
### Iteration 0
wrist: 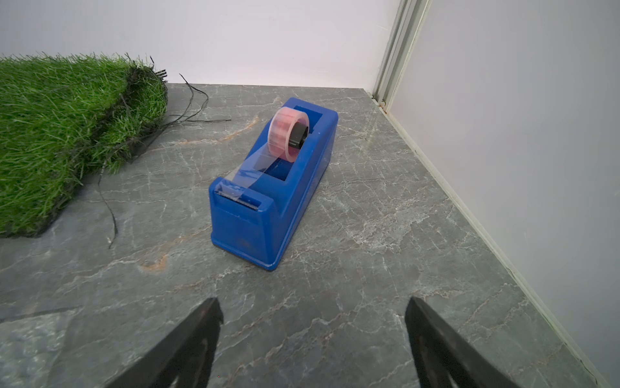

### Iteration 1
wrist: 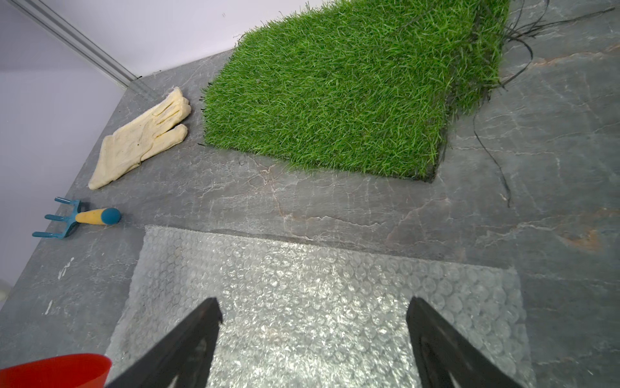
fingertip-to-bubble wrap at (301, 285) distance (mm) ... 113
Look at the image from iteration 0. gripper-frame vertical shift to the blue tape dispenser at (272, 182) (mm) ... up 15
